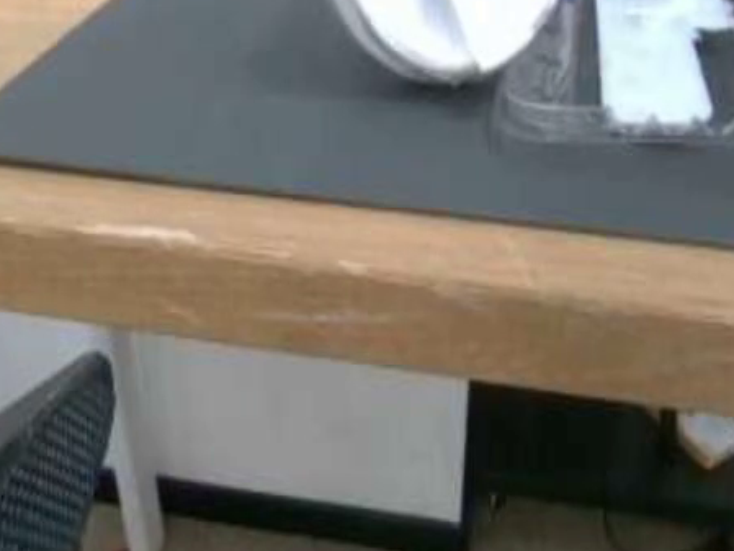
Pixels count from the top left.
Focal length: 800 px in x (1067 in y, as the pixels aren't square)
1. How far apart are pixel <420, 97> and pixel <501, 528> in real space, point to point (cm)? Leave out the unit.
94.5
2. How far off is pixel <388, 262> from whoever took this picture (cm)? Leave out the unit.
20.3
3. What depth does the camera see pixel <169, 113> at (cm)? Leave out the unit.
26.5
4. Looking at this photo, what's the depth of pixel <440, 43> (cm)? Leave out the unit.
25.8
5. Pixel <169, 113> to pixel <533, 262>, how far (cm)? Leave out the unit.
13.0
